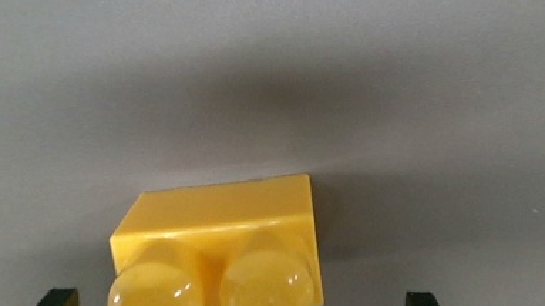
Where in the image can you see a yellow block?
[225, 254]
